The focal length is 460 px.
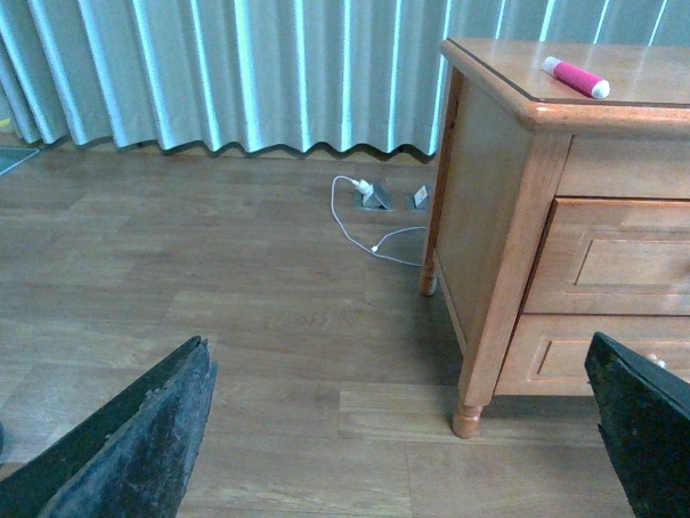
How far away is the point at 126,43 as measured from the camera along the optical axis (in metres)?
1.493

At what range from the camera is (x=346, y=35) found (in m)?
1.460

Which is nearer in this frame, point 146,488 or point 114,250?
point 146,488

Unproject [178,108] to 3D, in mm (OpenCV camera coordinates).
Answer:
(-591, -533, 1622)

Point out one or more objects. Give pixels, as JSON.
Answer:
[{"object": "white cable", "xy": [347, 235]}]

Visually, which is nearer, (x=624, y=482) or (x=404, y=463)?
(x=624, y=482)

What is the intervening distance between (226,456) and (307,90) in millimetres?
1259

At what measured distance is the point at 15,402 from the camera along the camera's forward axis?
0.755 metres

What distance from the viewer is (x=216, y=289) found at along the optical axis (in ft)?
3.360

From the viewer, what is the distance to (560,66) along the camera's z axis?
473mm

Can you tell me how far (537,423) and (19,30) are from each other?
6.053ft

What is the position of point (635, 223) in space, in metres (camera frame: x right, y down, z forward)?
(0.307, -0.038, 0.473)

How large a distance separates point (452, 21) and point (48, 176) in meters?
1.428

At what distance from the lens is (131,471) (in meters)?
0.072

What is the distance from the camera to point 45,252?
44.58 inches

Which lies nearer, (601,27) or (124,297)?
(124,297)

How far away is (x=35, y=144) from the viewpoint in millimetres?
1734

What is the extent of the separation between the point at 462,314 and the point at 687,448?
24.83 inches
